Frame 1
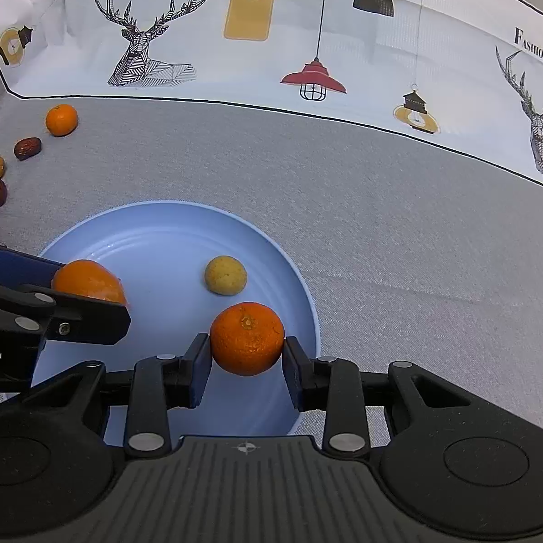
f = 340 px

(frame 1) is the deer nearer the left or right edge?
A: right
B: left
B: left
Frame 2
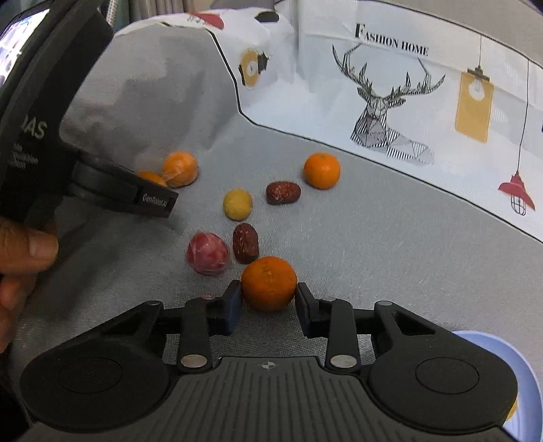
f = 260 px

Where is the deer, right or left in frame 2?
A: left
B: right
B: right
